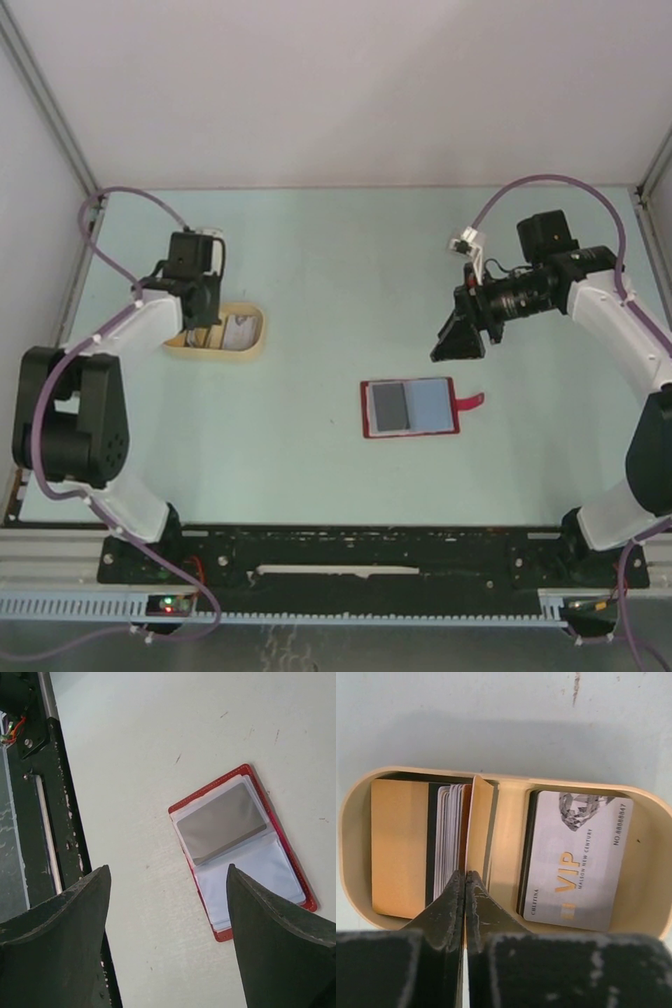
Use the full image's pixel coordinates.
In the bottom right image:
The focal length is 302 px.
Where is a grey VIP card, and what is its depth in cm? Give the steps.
Position in the image: (577, 857)
Edges: (566, 925), (582, 794)
Apparent span = sqrt((582 - 566)^2 + (925 - 794)^2) = 132 px
True span ≈ 8.0 cm
Depth = focal length * true span / apparent span = 302 * 8.0 / 132 = 18.3 cm
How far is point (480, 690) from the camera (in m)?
0.19
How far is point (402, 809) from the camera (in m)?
0.17
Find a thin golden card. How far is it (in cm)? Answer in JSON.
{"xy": [481, 826], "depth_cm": 17.2}
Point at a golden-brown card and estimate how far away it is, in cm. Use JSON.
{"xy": [398, 847], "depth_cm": 18.0}
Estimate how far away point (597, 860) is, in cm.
17.5
